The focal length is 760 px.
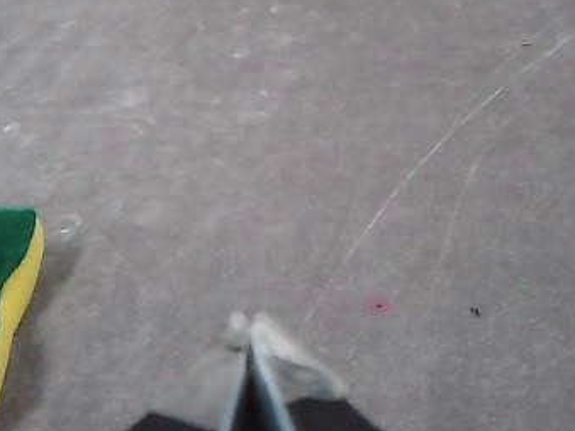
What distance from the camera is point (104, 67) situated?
0.529 meters

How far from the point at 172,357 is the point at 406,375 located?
0.089 metres

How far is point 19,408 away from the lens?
28.3 centimetres

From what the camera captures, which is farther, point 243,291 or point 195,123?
point 195,123

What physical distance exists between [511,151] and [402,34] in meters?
0.164

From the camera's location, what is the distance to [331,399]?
0.333 ft

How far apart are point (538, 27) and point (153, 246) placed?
31.4 centimetres

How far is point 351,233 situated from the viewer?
1.157 ft

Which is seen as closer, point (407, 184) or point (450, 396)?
point (450, 396)

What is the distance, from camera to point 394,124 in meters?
0.429

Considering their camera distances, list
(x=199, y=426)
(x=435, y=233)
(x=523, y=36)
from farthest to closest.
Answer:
(x=523, y=36)
(x=435, y=233)
(x=199, y=426)

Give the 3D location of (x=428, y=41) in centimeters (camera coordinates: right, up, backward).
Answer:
(9.4, 11.7, -51.6)

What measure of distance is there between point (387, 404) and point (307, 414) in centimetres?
18.3

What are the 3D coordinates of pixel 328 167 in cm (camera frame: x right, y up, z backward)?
(2.1, 2.5, -40.0)

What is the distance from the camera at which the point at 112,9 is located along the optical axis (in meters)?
0.621

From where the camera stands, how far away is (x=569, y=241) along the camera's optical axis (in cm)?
33.6

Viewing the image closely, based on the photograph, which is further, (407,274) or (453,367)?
(407,274)

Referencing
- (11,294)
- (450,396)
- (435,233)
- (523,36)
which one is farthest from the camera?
(523,36)

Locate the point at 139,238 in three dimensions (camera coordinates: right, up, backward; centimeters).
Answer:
(-7.0, -1.1, -36.2)

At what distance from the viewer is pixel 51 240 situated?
0.367 metres

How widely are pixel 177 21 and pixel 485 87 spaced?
0.829 feet

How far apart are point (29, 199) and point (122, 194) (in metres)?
0.050

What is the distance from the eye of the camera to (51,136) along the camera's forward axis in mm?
452
